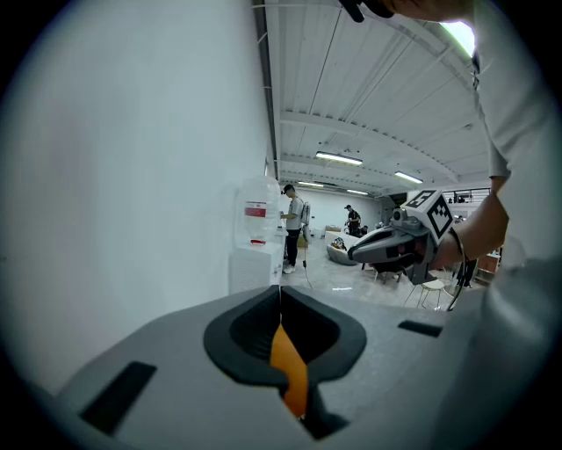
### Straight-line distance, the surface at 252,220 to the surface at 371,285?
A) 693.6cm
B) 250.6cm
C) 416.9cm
B)

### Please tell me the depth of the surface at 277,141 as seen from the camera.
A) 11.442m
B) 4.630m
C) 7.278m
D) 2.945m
D)

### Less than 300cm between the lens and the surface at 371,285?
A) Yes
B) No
A)

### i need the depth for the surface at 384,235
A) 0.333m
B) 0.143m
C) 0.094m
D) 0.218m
D)

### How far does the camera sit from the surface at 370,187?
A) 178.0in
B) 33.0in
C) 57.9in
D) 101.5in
A)

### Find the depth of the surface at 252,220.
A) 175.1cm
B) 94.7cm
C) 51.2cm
B)

